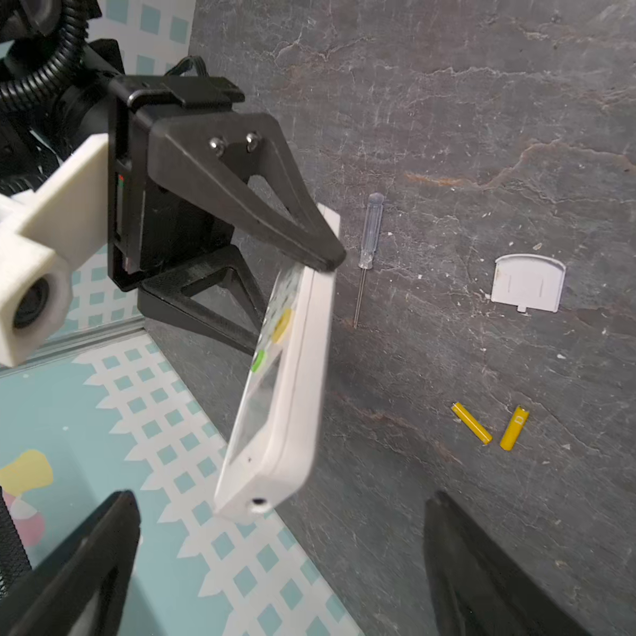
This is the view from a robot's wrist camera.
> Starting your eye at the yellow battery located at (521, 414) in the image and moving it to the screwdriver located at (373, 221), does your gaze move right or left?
left
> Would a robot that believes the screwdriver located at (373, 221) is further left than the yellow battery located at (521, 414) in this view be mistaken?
no
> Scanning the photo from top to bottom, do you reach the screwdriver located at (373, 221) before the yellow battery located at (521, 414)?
yes
